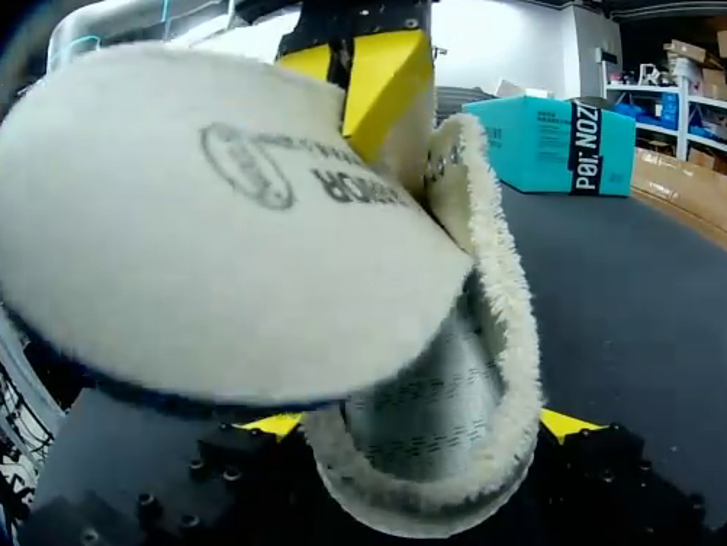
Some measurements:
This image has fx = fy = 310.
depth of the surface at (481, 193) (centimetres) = 9.3
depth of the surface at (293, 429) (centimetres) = 8.1
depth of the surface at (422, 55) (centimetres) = 6.6
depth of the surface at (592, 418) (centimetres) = 9.0
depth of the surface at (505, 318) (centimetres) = 7.4
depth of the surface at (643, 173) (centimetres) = 53.7
